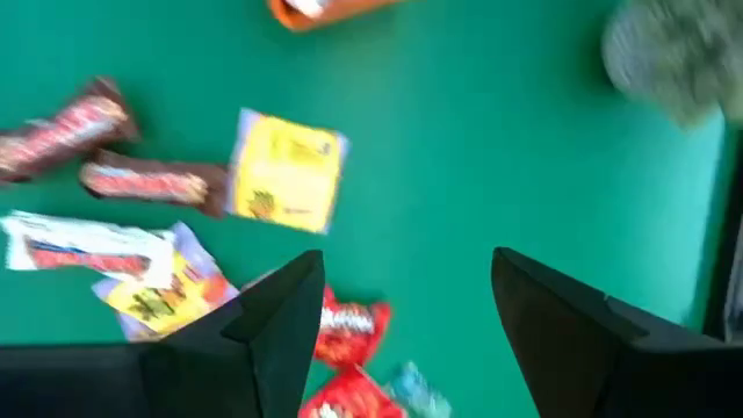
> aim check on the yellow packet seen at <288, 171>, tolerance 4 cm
No
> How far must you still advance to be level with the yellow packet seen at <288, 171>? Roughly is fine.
Looks like 7 in.
